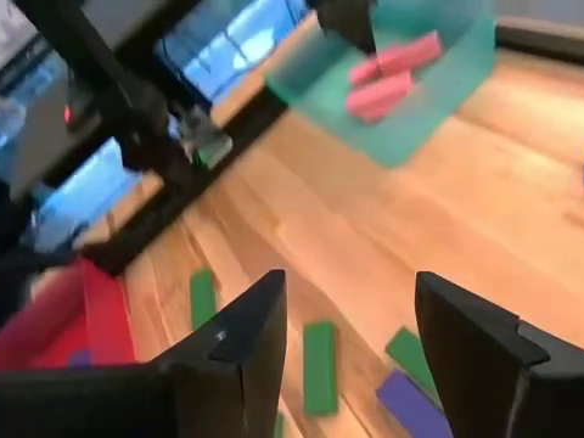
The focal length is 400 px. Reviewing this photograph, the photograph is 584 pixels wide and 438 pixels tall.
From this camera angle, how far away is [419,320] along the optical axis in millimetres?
101

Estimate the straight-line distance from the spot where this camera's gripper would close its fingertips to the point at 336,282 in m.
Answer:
0.27

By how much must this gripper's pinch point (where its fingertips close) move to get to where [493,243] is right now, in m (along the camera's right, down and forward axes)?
(0.145, 0.002, 0.201)

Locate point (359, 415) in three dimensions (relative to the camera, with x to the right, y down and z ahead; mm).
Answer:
(53, 152, 299)

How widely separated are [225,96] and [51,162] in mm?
427

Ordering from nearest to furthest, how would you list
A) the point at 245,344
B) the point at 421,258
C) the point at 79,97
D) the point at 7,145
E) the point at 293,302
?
1. the point at 245,344
2. the point at 421,258
3. the point at 293,302
4. the point at 79,97
5. the point at 7,145

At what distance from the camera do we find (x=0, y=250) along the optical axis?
1980 millimetres

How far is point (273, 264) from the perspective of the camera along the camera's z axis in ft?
1.44

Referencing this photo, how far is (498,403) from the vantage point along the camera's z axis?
65mm

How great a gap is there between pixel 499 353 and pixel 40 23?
495mm

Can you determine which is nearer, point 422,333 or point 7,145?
point 422,333

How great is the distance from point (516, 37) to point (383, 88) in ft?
0.49

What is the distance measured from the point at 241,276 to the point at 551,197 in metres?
0.32

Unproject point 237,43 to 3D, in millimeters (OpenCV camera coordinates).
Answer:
(-384, -1277, 2903)

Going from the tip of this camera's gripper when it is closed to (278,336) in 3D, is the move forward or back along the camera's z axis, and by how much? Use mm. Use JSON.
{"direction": "back", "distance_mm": 22}

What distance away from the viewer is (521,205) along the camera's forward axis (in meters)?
0.31

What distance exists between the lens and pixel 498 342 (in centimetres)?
6.5

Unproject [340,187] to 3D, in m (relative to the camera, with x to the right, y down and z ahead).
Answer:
(0.055, -0.035, 0.443)

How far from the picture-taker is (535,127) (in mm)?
342

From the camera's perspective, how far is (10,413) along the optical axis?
1.49 inches

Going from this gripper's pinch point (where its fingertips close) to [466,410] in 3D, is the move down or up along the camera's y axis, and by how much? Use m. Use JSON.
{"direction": "down", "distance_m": 0.020}

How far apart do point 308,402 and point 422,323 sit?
0.821 ft

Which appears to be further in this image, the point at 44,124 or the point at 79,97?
the point at 44,124

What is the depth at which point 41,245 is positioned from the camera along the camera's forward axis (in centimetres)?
257.8

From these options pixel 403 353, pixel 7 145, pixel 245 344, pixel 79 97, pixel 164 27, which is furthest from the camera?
pixel 7 145

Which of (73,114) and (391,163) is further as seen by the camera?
(73,114)

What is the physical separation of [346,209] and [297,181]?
9.3 centimetres
